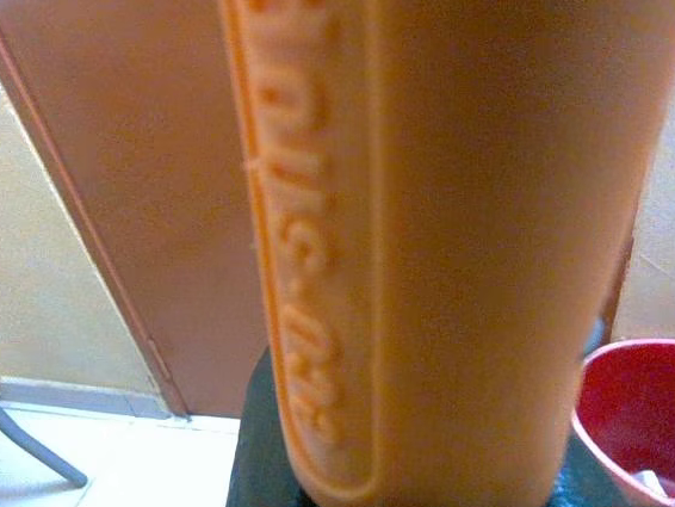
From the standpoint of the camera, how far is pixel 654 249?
2.088 ft

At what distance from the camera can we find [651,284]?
0.67 meters

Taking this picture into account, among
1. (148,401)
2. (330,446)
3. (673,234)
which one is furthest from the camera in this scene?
(148,401)

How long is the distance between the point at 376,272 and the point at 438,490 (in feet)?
0.11

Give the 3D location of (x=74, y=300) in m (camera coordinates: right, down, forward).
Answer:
(-0.541, 0.096, 0.981)

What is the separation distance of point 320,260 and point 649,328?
0.82 metres

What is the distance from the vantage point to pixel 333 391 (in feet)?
0.22

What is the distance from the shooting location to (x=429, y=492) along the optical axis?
0.225 feet

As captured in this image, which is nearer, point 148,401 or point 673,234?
point 673,234

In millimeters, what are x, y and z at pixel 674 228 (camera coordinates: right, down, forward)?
(424, -32, 612)

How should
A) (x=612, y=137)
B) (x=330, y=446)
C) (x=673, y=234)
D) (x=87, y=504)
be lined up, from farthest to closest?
(x=87, y=504) → (x=673, y=234) → (x=330, y=446) → (x=612, y=137)

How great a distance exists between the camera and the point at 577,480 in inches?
2.86

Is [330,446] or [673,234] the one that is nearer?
[330,446]

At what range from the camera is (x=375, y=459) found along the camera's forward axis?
0.07 meters

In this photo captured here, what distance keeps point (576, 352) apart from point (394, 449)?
2.7 centimetres

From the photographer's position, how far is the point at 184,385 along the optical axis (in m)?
1.07

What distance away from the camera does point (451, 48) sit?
0.04m

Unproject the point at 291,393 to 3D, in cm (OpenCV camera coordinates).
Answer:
(-0.7, 2.1, 7.3)

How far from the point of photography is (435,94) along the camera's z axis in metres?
0.05

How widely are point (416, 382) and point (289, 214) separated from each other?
2.7 centimetres

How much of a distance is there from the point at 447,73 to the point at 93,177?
0.85 metres

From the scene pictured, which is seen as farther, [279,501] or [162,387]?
[162,387]

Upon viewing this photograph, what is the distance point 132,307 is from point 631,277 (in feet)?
2.82
